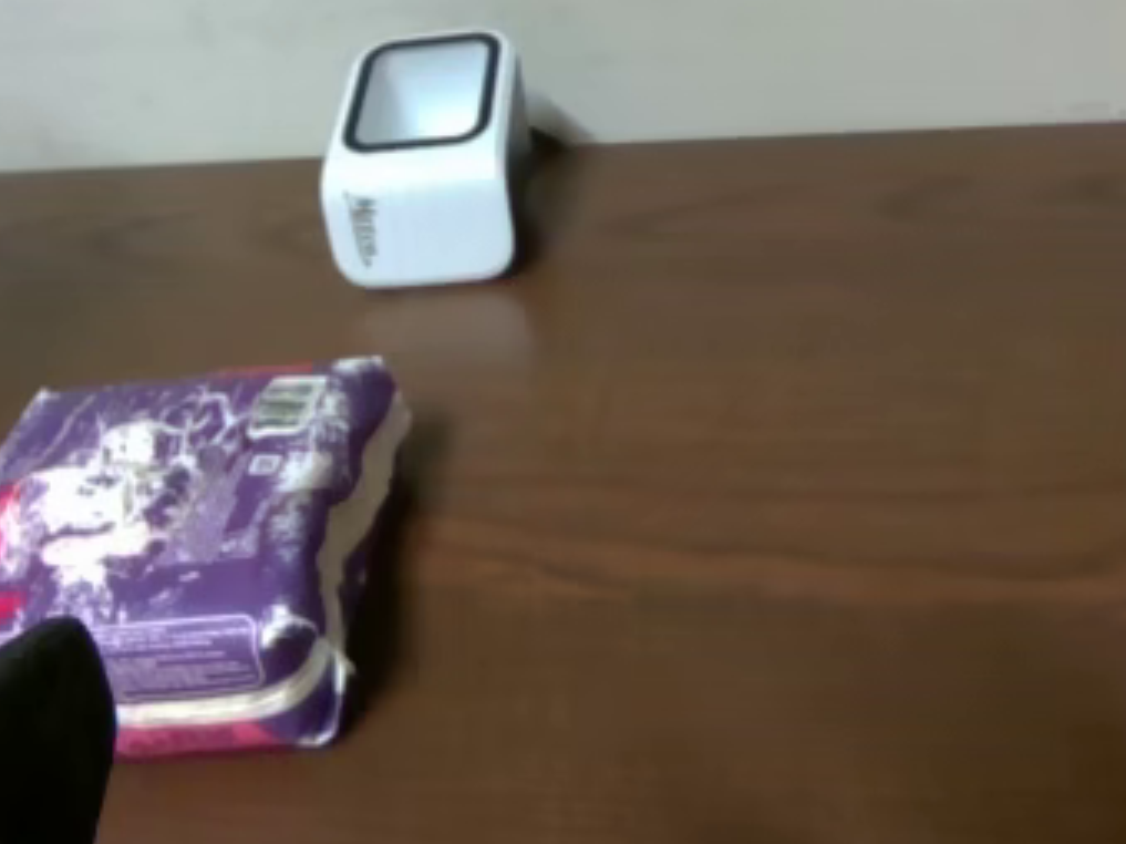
1. If the purple pack at column 171, row 510 and the white barcode scanner at column 426, row 147 swapped places, which way would the purple pack at column 171, row 510 have to move across the image, right or left?
right
2. In a mirrored, selfie-style preview of this shot, which way from the white barcode scanner at column 426, row 147 is the purple pack at column 171, row 510: left or right?
right
3. Which of the white barcode scanner at column 426, row 147 or the purple pack at column 171, row 510 could the wrist camera touch with a longer straight move?
the white barcode scanner
4. With fake shallow focus locked on the nearest part of the scene, which of the white barcode scanner at column 426, row 147 or the purple pack at column 171, row 510 would look softer?
the white barcode scanner
